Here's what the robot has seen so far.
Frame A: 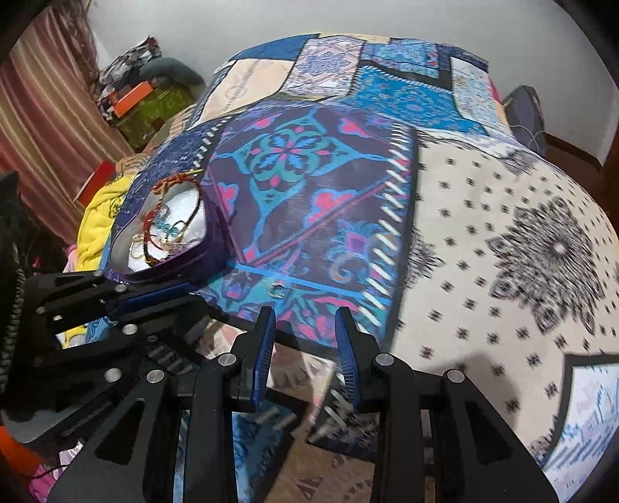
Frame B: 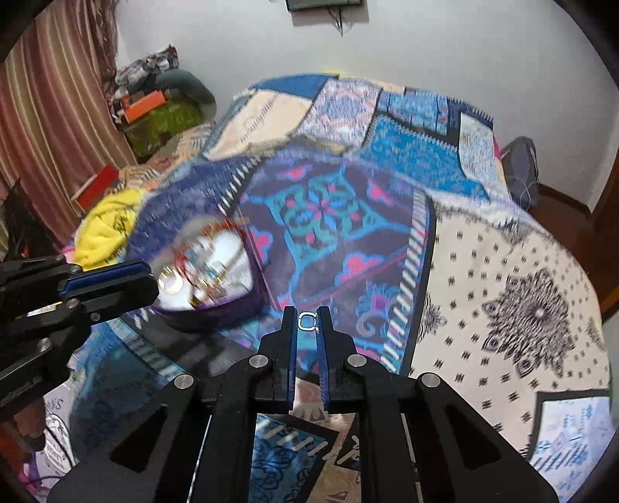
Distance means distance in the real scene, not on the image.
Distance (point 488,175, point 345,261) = 19 inches
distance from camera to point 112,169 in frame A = 36 inches
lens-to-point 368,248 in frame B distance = 8 inches
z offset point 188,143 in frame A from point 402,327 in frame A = 5 inches
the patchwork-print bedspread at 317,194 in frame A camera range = 7 inches
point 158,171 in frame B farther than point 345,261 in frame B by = 25 inches
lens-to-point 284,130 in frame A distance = 8 inches
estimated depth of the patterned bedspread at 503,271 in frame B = 6 inches
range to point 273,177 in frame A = 7 inches
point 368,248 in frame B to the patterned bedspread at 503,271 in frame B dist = 5 inches
